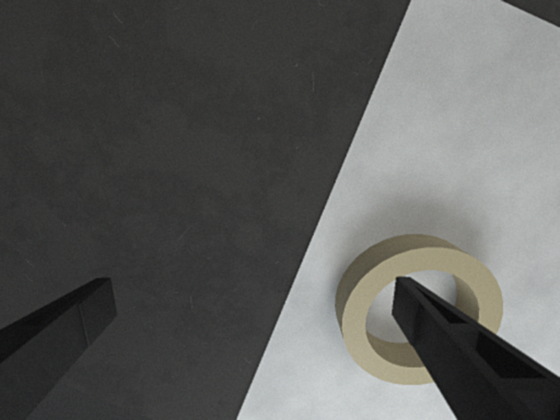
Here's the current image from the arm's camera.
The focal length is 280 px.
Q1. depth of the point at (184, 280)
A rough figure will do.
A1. About 0.20 metres from the camera.

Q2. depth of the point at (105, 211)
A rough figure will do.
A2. About 0.19 metres from the camera.

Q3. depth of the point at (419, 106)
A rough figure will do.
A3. About 0.17 metres from the camera.

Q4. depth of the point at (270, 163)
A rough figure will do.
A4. About 0.18 metres from the camera.

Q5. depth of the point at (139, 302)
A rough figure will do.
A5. About 0.21 metres from the camera.

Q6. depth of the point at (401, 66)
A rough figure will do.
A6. About 0.17 metres from the camera.

